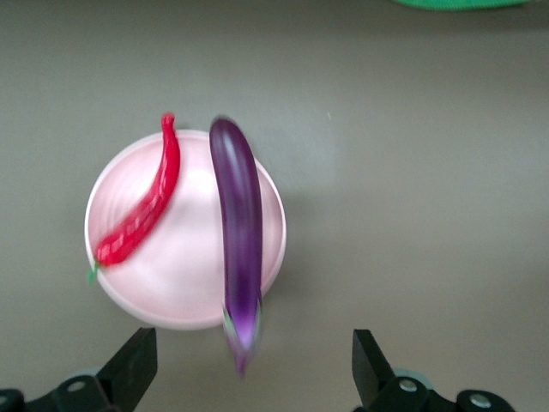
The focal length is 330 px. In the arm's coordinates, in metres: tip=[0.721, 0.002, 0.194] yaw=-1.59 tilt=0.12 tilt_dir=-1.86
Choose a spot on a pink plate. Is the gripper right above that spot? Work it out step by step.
Pink plate: at (168, 285)
Going straight down, the gripper lands at: (248, 259)
Error right in the picture ~ -0.083 m
Error up in the picture ~ -0.039 m
Picture right, in the arm's axes = (cos(yaw), sin(yaw)) = (cos(-1.59), sin(-1.59)) = (-0.019, -1.000)
Picture up, in the arm's axes = (-sin(yaw), cos(yaw)) = (1.000, -0.019)
Move = error right * picture right + error up * picture up = -0.083 * (-0.019, -1.000) + (-0.039) * (1.000, -0.019) = (-0.037, 0.084) m
Target = tip + move = (0.721, 0.002) + (-0.037, 0.084) = (0.684, 0.086) m
Distance to move = sqrt((-0.037)**2 + 0.084**2) = 0.092 m
Lined up (within 0.02 m)? 0.092 >= 0.02, so no
